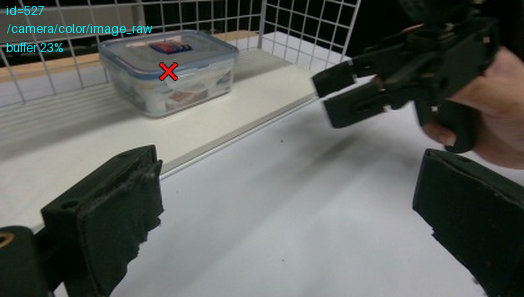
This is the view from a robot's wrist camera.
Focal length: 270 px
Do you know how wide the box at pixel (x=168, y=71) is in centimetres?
roughly 12.7 cm
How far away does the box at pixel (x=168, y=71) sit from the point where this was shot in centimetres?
roughly 23.8 cm
